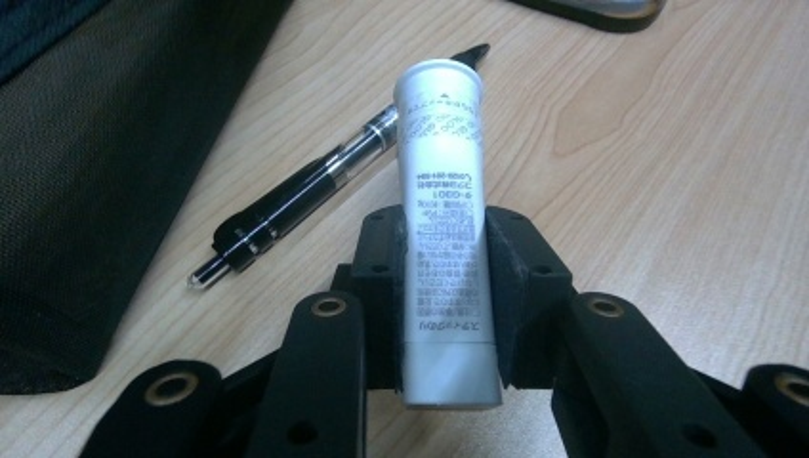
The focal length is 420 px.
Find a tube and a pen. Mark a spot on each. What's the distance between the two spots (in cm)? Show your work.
Tube: pixel (445, 229), depth ≈ 9.7 cm
Pen: pixel (315, 186), depth ≈ 13.9 cm
Difference across the image ≈ 4.2 cm
Depth difference = 13.9 - 9.7 = 4.2 cm
Distance = sqrt(difference across the image^2 + depth difference^2) = sqrt(4.2^2 + 4.2^2) = 5.9 cm
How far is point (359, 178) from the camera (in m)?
0.15
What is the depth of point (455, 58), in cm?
17.1
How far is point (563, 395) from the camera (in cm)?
7.4
